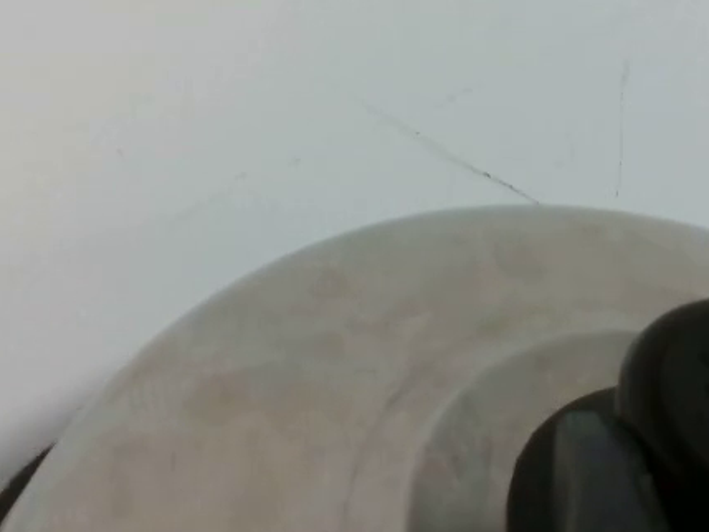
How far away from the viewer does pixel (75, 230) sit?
approximately 276 mm
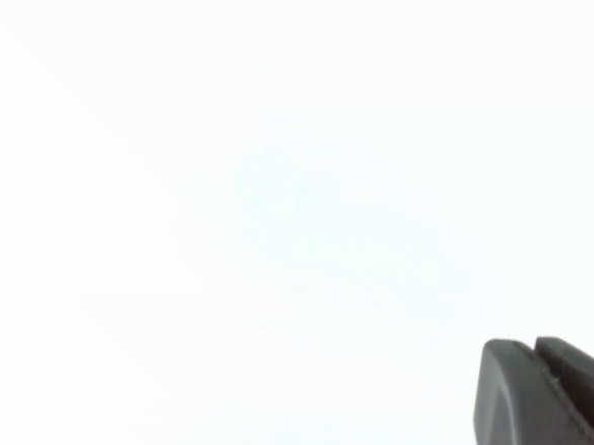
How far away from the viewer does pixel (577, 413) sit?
approximately 83 mm
